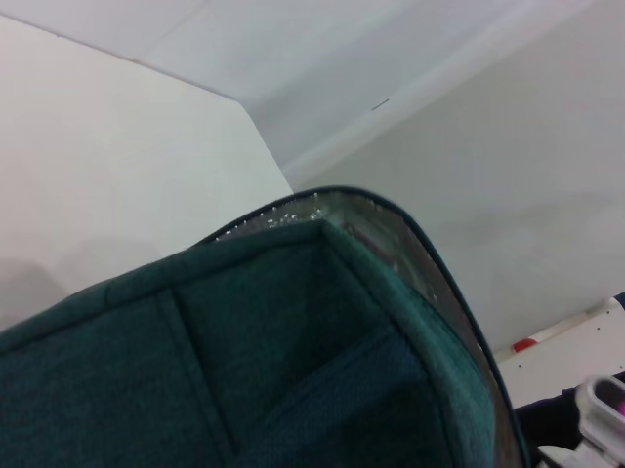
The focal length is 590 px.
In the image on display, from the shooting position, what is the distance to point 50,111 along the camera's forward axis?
0.400 metres

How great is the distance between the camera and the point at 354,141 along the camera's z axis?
1201 millimetres

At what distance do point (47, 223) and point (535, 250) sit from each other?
3.673 feet

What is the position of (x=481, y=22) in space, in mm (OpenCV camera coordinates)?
(265, -323, 906)

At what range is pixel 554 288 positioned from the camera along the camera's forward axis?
50.38 inches

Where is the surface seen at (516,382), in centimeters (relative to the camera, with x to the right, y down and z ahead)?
(44.5, 31.1, 127.2)

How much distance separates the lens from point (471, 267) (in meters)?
1.284

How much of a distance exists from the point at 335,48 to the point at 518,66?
591 mm

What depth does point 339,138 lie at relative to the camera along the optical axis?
3.716 feet

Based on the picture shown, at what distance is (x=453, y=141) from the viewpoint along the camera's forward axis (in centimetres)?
122.1

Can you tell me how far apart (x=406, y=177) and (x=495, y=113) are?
0.214m

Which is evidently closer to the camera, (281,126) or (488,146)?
(281,126)

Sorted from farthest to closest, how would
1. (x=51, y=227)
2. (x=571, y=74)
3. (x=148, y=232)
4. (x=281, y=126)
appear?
(x=571, y=74) → (x=281, y=126) → (x=148, y=232) → (x=51, y=227)

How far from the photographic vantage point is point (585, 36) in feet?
3.767

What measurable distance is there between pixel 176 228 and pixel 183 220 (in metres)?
0.018

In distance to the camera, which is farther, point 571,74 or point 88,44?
point 571,74

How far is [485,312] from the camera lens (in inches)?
51.58

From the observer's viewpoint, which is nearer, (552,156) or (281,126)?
(281,126)

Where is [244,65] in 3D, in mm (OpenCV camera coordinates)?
(-68, -191, 667)

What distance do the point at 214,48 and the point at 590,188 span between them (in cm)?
91.4

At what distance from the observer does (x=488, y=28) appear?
0.947m

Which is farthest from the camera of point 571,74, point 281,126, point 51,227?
point 571,74

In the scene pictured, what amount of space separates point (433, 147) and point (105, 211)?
938 mm
